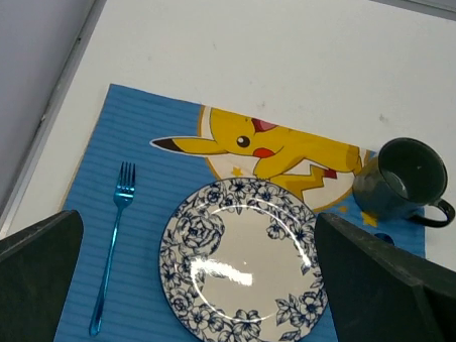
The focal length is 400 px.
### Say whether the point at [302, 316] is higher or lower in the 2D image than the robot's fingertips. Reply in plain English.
The point at [302, 316] is lower in the 2D image.

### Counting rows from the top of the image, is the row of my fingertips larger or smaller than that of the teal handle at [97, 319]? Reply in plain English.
The row number is smaller for the fingertips.

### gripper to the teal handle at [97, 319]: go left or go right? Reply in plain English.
To bring the tool in line with the teal handle at [97, 319], nudge it left.

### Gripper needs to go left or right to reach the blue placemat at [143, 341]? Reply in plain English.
Compared with the jaws, the blue placemat at [143, 341] is off to the left.

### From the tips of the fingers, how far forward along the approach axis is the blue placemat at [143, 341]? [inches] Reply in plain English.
The forward distance from the fingertips along the approach axis to the blue placemat at [143, 341] is 2 inches.

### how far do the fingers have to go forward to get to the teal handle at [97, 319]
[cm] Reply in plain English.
The along-axis distance from the fingertips to the teal handle at [97, 319] works out to 7 centimetres.

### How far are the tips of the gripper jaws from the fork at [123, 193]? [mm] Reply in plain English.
The distance separating the fork at [123, 193] from the fingertips is 381 millimetres.

